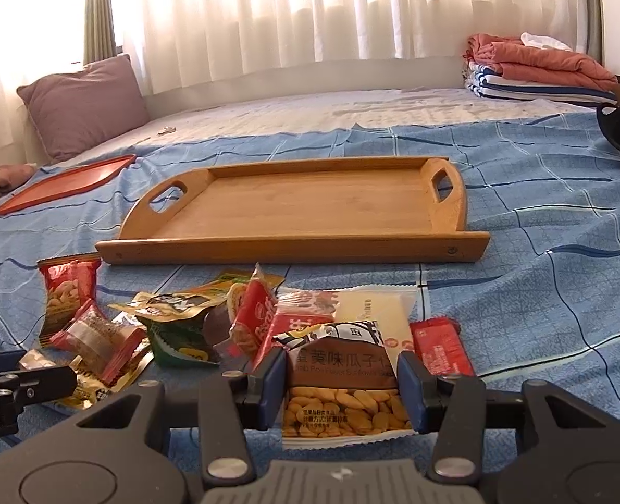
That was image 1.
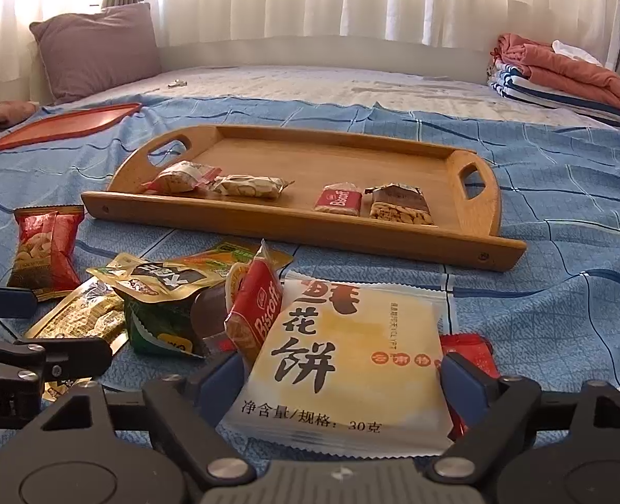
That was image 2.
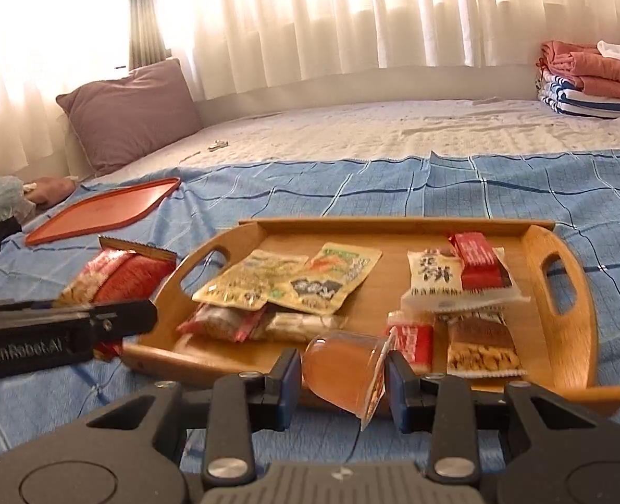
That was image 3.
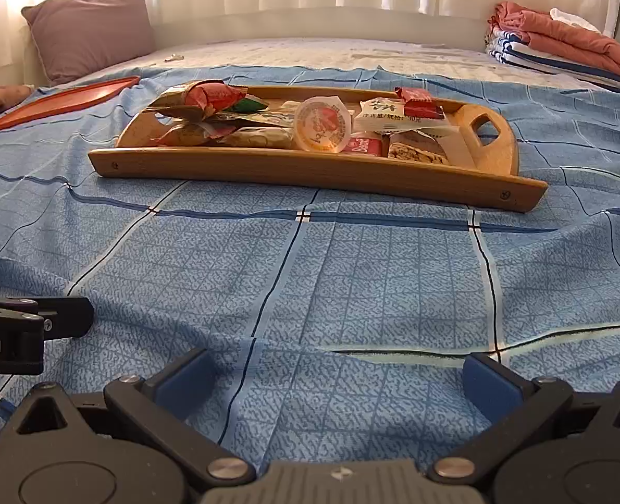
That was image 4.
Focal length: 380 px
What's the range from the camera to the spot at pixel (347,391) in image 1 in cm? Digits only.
12.4
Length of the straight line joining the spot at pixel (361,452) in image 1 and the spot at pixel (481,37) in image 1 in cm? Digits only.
166.4
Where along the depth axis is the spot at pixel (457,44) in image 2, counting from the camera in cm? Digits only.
134.4
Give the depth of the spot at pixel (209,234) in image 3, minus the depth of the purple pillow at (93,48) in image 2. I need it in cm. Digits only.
-71.5
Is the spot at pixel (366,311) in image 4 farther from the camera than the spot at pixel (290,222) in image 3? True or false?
false
